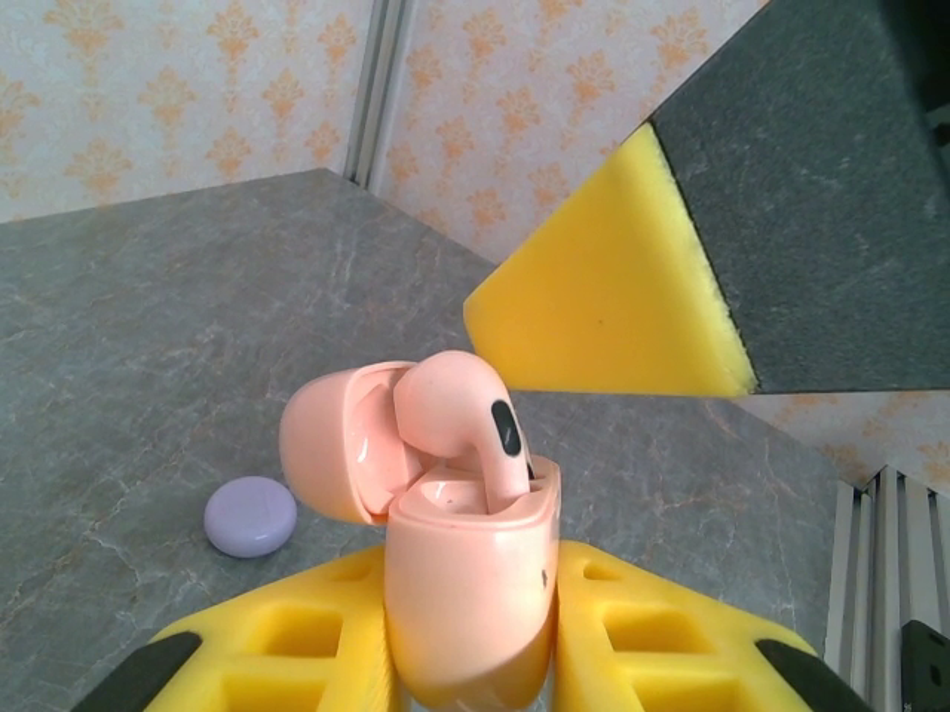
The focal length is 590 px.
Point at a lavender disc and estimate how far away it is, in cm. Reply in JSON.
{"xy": [250, 516], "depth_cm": 32.0}
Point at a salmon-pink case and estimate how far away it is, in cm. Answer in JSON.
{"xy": [468, 595], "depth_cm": 6.5}
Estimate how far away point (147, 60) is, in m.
0.526
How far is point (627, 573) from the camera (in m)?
0.080
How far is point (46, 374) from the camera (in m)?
0.380
